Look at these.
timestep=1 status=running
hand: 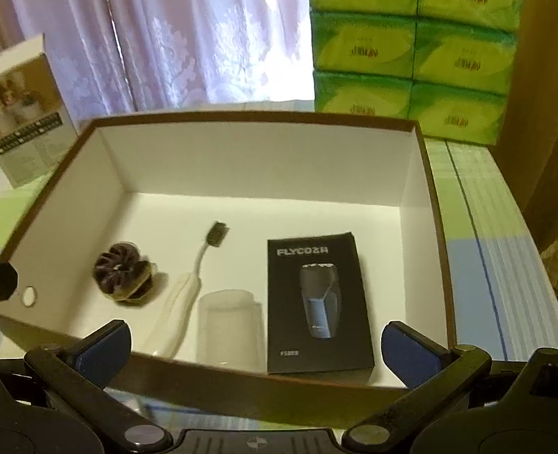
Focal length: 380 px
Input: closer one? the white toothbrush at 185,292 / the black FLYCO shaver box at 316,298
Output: black FLYCO shaver box
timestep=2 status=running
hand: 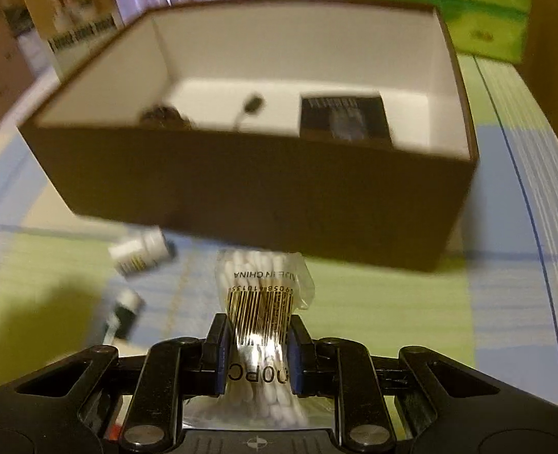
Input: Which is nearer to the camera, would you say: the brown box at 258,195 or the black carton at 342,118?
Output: brown box
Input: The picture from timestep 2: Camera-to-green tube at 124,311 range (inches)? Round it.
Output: 11
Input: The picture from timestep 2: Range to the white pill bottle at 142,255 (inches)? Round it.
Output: 12
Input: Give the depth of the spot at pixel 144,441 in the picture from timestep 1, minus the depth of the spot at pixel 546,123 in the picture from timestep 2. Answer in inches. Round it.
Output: -13
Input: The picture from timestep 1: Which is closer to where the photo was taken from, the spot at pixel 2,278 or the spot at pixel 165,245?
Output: spot at pixel 2,278
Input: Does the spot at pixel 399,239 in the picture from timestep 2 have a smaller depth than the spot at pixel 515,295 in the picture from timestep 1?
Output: Yes.
